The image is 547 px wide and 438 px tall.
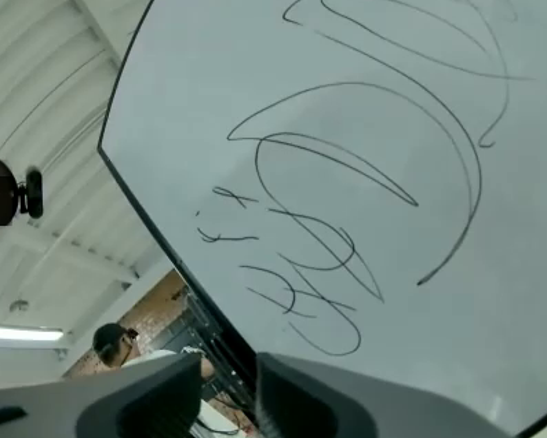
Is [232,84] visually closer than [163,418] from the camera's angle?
No

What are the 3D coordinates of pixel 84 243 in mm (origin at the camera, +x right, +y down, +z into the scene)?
(-1962, 202, 1607)

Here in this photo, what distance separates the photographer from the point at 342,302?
0.17m

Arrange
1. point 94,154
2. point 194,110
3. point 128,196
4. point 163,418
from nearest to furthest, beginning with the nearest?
1. point 163,418
2. point 194,110
3. point 128,196
4. point 94,154

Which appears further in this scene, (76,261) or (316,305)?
(76,261)

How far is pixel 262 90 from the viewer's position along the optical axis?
199 millimetres

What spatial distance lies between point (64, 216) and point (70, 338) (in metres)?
2.30

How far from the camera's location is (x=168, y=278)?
2341 mm

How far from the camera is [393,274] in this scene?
152mm

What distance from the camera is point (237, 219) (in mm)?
218

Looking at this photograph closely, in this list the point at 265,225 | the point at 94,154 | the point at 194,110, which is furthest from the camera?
the point at 94,154

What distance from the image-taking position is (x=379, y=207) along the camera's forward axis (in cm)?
15.7

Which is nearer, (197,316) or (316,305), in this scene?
(316,305)

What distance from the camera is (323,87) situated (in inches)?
6.78

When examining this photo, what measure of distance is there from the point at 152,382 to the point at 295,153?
190mm

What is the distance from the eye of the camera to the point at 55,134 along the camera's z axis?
3.093 ft

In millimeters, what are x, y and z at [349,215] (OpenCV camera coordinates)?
(61, -3, 168)

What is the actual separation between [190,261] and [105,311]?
319.2cm

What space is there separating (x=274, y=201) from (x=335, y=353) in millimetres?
154

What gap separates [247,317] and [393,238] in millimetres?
166

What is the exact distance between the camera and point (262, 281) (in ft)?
0.68

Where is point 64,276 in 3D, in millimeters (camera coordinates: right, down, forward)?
(-2318, 585, 1525)

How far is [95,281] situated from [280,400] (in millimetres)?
3058
